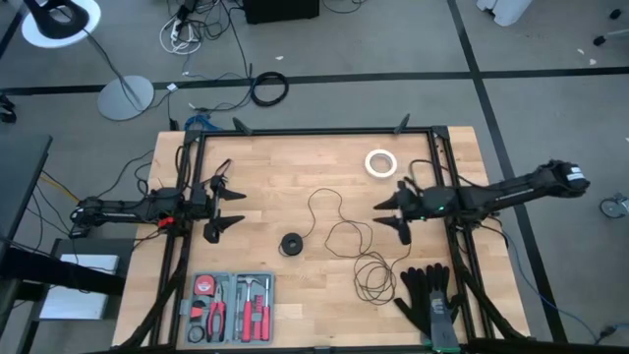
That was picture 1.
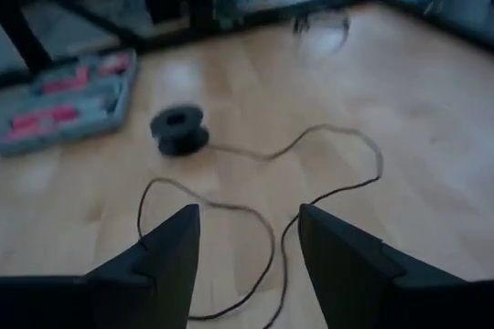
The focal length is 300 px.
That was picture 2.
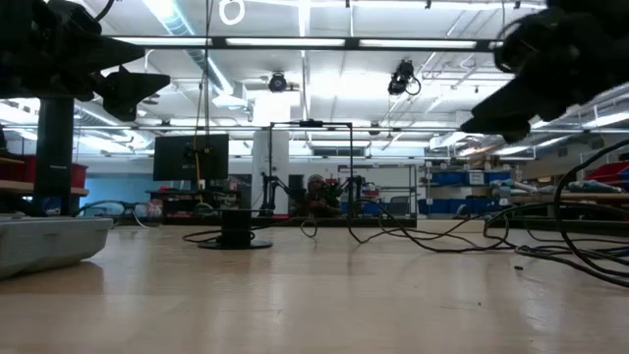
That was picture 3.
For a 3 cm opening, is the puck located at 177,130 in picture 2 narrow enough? no
